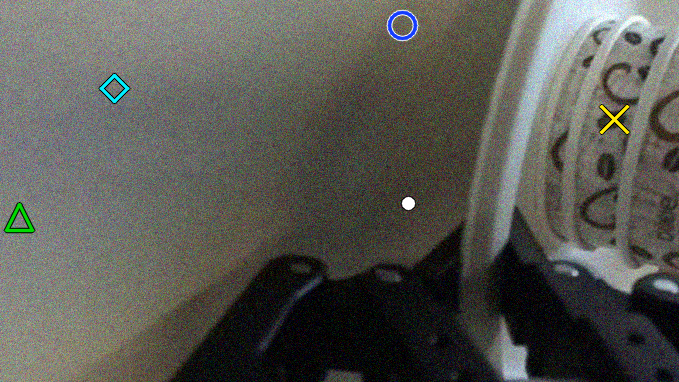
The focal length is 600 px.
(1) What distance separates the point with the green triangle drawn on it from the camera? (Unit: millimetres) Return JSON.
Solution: {"result_mm": 97}
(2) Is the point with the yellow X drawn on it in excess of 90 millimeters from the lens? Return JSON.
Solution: {"result": true}
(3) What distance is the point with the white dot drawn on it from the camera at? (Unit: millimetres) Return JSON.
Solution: {"result_mm": 180}
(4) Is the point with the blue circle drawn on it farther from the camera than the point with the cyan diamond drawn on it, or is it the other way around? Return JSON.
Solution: {"result": "point with the blue circle drawn on it"}
